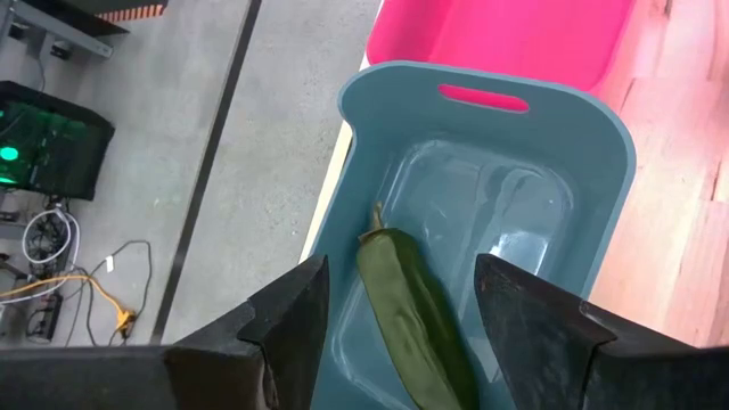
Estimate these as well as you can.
what is distance of the teal basket near 592,125 to the camera
[inches] Round it. Leave out the unit.
Answer:
6
Is the distance from the camera to the point at 311,388 smaller than the distance from the camera to the long green pod near 411,313? Yes or no?
Answer:
yes
Which sits in front relative to the camera, the point at 474,96 or the point at 443,141?
Answer:
point at 474,96
please estimate depth for the point at 100,73
[inches] Round it. Leave out the unit.
Answer:
86
Which one is more in the foreground, the point at 106,129 or the point at 627,148?
Answer:
point at 627,148
i need the depth for the point at 221,163
[inches] Round it. Leave out the unit.
Answer:
62
